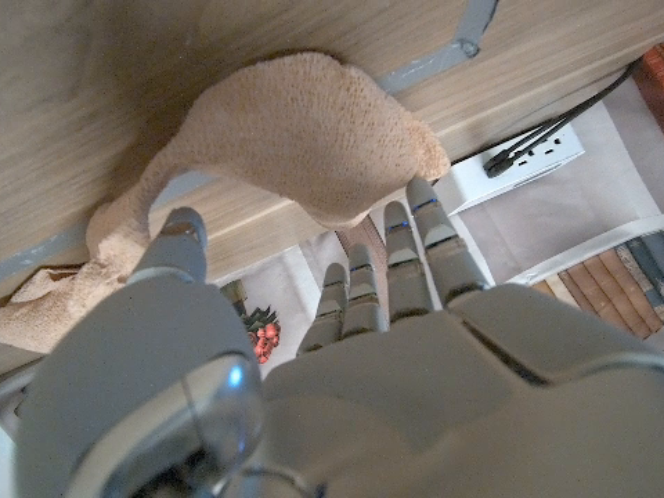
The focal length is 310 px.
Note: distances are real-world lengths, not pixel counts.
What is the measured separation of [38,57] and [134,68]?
24 mm

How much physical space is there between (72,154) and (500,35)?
0.210 metres

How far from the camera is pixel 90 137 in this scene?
0.110 meters

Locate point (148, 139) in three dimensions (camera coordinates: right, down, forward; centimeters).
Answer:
(-7.8, -4.3, 12.4)

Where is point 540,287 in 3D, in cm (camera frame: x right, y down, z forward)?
(25.7, 4.4, 41.0)

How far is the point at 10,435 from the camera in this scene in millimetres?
408

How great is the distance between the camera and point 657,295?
0.408 metres

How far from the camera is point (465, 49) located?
0.170 meters

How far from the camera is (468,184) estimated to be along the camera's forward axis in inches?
14.23

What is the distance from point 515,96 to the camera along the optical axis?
26.4cm

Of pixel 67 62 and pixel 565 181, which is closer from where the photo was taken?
pixel 67 62

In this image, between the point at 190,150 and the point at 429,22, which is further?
the point at 429,22

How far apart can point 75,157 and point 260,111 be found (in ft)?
0.258

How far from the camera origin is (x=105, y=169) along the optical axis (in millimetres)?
129

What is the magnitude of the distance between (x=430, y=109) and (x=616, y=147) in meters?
0.340

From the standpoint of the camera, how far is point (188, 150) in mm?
107

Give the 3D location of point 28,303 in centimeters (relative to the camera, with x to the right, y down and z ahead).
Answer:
(-20.9, 3.5, 19.3)

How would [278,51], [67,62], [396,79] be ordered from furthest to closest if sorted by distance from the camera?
[396,79], [278,51], [67,62]

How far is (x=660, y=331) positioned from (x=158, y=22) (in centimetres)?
55.5

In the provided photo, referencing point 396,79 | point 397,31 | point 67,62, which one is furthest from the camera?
point 396,79

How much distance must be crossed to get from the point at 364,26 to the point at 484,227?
361mm

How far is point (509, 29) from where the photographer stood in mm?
173

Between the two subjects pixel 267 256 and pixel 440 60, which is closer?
pixel 440 60
